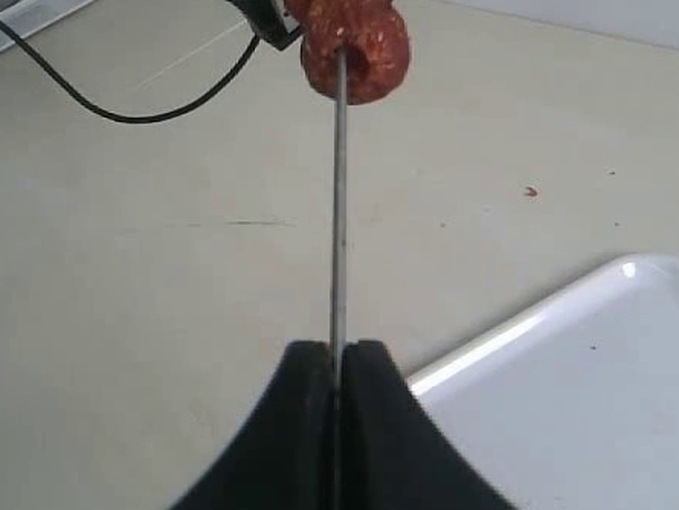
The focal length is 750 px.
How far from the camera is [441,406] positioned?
1.429ft

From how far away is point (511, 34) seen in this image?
730 mm

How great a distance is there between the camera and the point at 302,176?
649 mm

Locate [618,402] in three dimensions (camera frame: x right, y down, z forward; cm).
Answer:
(14.6, 7.6, 40.7)

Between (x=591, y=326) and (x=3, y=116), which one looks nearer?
(x=591, y=326)

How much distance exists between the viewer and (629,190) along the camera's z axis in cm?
52.4

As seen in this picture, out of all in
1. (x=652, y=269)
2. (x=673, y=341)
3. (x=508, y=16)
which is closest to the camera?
(x=673, y=341)

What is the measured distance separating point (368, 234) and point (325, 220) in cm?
4.3

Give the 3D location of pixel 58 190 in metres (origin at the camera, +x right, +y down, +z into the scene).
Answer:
(-0.283, -0.066, 0.756)

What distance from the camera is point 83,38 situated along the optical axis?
107.1 centimetres

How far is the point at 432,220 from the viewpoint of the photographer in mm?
560

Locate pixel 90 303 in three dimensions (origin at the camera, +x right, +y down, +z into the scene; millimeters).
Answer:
(-197, 38, 604)

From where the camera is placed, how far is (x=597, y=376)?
0.42 meters

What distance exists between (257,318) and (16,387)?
18.4cm

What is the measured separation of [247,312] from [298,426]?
45.7 centimetres

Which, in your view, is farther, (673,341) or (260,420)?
(673,341)

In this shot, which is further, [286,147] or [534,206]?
[286,147]

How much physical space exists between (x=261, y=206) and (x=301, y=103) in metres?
0.16

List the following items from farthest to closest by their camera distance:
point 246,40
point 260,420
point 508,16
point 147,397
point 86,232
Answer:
point 246,40 > point 508,16 > point 86,232 > point 147,397 > point 260,420

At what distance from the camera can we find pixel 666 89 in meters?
0.60

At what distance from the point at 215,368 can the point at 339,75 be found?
399 mm

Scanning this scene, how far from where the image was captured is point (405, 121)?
2.194 feet

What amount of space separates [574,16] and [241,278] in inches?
15.96
